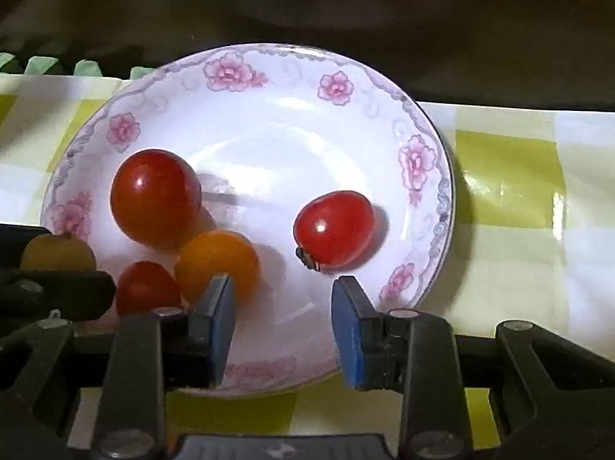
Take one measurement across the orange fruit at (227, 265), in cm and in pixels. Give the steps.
True size ~ 3.5 cm
Edges: (174, 267), (259, 265)
Size in the image = sqrt((259 - 174)**2 + (267 - 265)**2) = 85 px
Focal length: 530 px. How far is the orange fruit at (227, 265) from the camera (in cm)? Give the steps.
Distance from the camera = focal length * true size / size in the image = 530 * 3.5 / 85 = 21.8 cm
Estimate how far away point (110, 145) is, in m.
0.27
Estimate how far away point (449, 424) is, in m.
0.06
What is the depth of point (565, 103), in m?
0.26
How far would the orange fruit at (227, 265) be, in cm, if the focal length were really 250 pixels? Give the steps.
Distance from the camera = focal length * true size / size in the image = 250 * 3.5 / 85 = 10.3 cm
